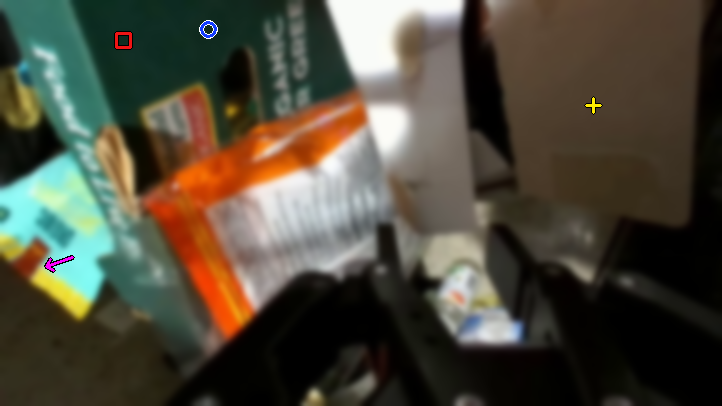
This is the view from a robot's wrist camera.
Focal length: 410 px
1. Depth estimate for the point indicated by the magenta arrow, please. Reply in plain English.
The point indicated by the magenta arrow sits about 47.1 cm away.
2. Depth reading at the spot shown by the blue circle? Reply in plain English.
The camera is 27.2 cm from the spot shown by the blue circle.
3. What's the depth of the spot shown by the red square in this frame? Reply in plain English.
It's 22.5 cm away.
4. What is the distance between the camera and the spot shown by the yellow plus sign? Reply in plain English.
Depth: 12.1 cm.
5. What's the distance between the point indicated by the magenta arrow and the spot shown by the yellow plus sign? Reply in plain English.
Straight line: 56.1 cm.
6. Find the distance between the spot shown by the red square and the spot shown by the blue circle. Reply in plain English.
~6.1 cm
